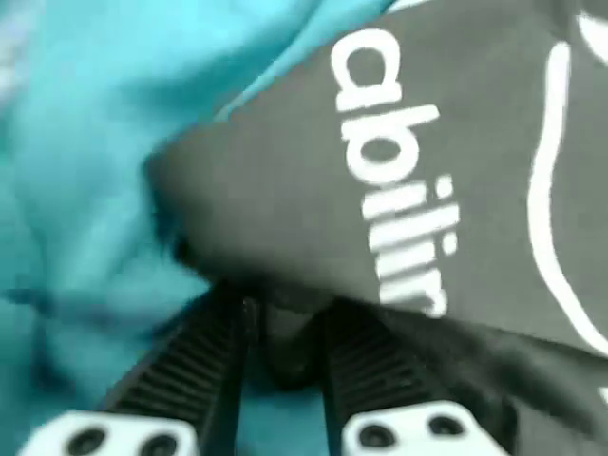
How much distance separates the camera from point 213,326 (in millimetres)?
103

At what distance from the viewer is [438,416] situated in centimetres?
7.6

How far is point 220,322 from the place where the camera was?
10.5cm

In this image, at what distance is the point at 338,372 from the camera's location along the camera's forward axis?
89 mm

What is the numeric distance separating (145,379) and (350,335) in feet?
0.150

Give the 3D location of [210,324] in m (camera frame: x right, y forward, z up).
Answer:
(-0.022, 0.103, -0.023)

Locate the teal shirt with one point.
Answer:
(85, 190)

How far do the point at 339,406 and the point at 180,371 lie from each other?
3.3 cm

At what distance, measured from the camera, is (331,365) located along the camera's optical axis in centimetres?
9.2

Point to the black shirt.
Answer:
(380, 219)

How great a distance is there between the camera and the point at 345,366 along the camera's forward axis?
9.1 cm

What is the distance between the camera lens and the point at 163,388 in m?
0.084

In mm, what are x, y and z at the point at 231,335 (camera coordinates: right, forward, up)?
(-17, 101, -26)

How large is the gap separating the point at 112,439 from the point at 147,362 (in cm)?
2.2

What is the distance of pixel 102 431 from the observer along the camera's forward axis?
0.233 feet
